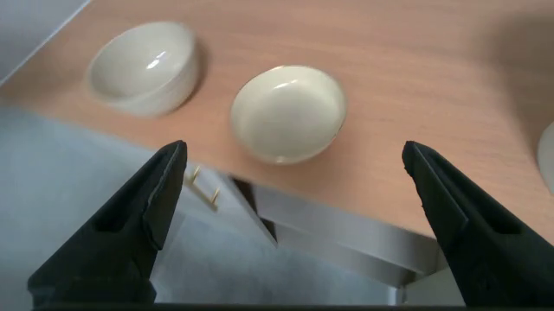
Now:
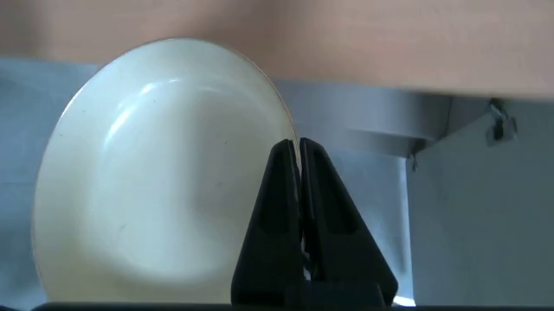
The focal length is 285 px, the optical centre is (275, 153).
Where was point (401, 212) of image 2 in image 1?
out of view
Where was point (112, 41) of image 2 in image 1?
[184, 140]
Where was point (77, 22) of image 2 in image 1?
[161, 120]
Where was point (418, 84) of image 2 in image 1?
[409, 226]
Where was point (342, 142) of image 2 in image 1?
[336, 258]
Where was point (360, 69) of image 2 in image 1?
[367, 205]
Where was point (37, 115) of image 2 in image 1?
[73, 171]
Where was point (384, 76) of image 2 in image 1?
[384, 215]
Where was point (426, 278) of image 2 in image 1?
out of view
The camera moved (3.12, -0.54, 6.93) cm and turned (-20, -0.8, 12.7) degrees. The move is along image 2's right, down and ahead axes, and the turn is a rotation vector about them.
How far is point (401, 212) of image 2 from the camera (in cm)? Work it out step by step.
Same point in image 1: out of view, so can't triangulate
Depth by eye ≈ 89.4 cm
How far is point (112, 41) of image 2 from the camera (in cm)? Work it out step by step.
Same point in image 1: (184, 140)
Lens distortion: small
With the camera's turn undone = (184, 140) rotated by (20, 0.8, -12.7) degrees = (170, 58)
Disparity in x = 170 - 112 = 58 px
Pixels from centre = 170 - 275 = -105 px
Depth = (focal length × move right - pixels from centre × move ahead) / disparity = (285 × 3.12 - (-105) × 6.93) / 58 = (889.2 - (-727.65)) / 58 = 1616.85 / 58 = 27.9 cm
